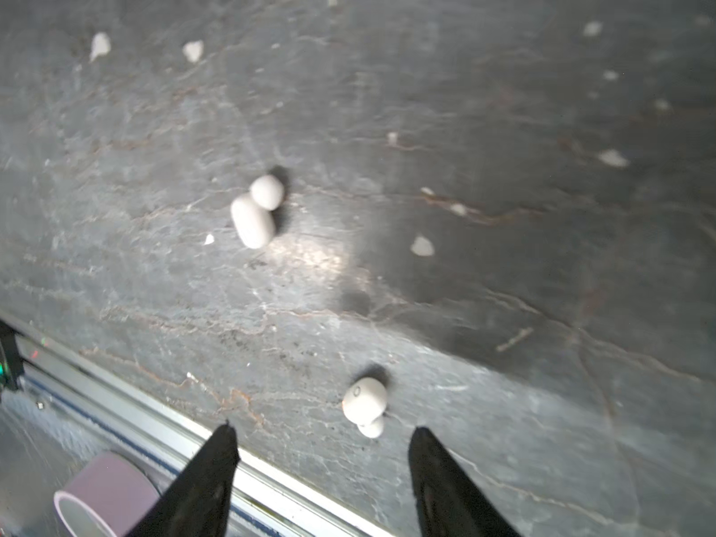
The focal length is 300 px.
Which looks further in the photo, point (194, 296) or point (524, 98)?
point (194, 296)

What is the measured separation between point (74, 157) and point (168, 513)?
0.582ft

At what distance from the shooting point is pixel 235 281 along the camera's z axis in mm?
142

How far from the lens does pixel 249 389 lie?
165 millimetres

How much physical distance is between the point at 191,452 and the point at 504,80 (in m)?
0.26

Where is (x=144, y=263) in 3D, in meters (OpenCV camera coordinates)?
(-0.120, -0.002, 0.156)

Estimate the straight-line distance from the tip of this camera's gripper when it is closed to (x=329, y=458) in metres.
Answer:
0.09

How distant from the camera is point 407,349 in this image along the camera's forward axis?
12.9cm

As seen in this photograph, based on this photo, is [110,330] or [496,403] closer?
[496,403]

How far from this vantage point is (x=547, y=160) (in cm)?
9.6

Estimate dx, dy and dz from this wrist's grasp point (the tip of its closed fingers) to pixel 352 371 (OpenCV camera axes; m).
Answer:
(0.009, -0.006, 0.048)

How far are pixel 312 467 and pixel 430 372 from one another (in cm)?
9.7

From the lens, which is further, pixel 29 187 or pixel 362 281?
pixel 29 187

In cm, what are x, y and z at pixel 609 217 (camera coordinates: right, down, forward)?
(7.3, -1.4, 9.7)

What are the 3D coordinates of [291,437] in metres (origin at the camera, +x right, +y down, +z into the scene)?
(-0.039, 0.091, 0.168)

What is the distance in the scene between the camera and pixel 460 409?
132 millimetres

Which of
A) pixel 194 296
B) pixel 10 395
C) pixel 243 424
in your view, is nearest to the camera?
pixel 194 296

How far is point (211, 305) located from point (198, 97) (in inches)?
3.63

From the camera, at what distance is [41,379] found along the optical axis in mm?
239

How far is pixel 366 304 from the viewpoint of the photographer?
0.418ft

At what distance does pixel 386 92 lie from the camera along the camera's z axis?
0.328ft

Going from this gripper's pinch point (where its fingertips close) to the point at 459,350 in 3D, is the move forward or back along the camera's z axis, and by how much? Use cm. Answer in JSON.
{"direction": "forward", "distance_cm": 3.0}

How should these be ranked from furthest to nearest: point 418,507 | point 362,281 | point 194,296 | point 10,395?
point 10,395 > point 194,296 > point 362,281 > point 418,507

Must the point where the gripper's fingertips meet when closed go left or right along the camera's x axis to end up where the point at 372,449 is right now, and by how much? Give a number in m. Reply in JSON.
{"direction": "right", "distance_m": 0.019}

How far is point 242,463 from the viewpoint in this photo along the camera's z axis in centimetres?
19.1

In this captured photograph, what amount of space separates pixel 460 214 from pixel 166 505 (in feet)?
0.36

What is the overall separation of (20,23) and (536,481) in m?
0.30
